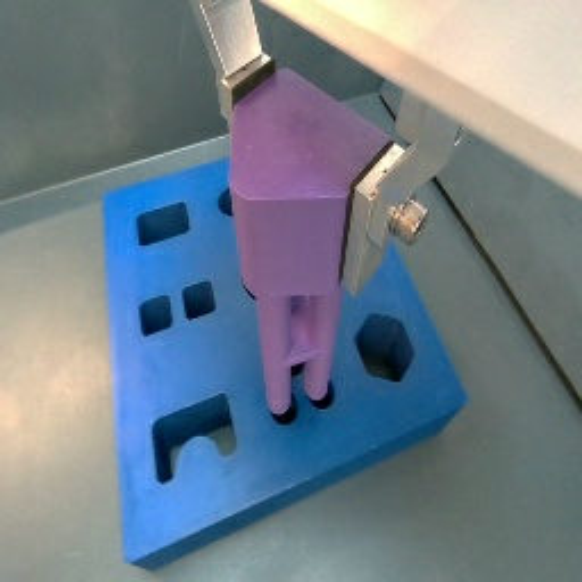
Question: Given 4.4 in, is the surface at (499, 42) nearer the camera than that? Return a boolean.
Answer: true

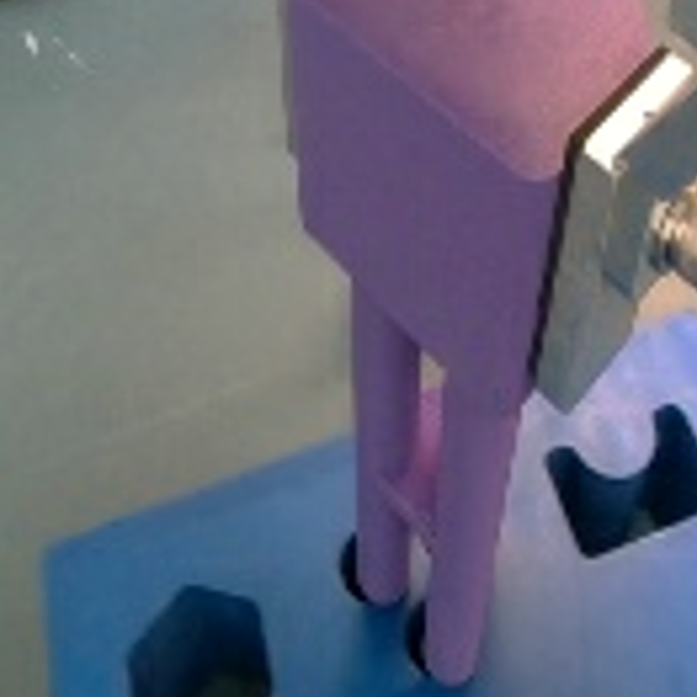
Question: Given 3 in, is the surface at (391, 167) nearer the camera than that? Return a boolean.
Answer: false

